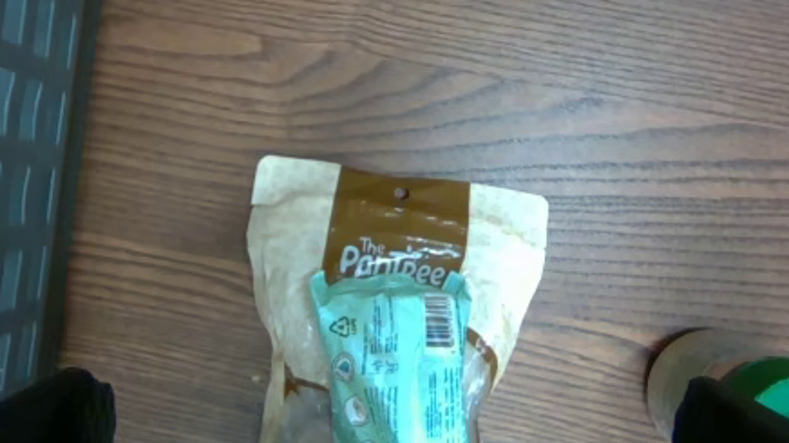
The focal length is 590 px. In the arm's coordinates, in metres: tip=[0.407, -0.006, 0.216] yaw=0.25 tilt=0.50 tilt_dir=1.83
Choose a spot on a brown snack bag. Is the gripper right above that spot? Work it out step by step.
Brown snack bag: pixel (351, 223)
Going straight down, the gripper lands at: (387, 284)
Offset right in the image ~ -0.018 m
Offset up in the image ~ 0.028 m
Image right, in the arm's axes = (cos(yaw), sin(yaw)) = (cos(0.25), sin(0.25)) = (0.969, 0.247)
Image up, in the arm's axes = (-sin(yaw), cos(yaw)) = (-0.247, 0.969)
Move = offset right * image right + offset up * image up = -0.018 * (0.969, 0.247) + 0.028 * (-0.247, 0.969) = (-0.024, 0.023) m
New position = tip + move = (0.407, -0.006) + (-0.024, 0.023) = (0.383, 0.017) m
Length of the move = sqrt((-0.024)**2 + 0.023**2) = 0.033 m
Lined up (within 0.02 m)? 0.033 >= 0.02, so no
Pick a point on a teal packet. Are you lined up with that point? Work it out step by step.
Teal packet: pixel (391, 319)
Going straight down, the gripper lands at: (387, 284)
Offset right in the image ~ 0.002 m
Offset up in the image ~ -0.015 m
Image right, in the arm's axes = (cos(yaw), sin(yaw)) = (cos(0.25), sin(0.25)) = (0.969, 0.247)
Image up, in the arm's axes = (-sin(yaw), cos(yaw)) = (-0.247, 0.969)
Move = offset right * image right + offset up * image up = 0.002 * (0.969, 0.247) + (-0.015) * (-0.247, 0.969) = (0.006, -0.014) m
New position = tip + move = (0.407, -0.006) + (0.006, -0.014) = (0.413, -0.020) m
Length of the move = sqrt(0.006**2 + (-0.014)**2) = 0.015 m
Lined up (within 0.02 m)? 0.015 < 0.02, so yes
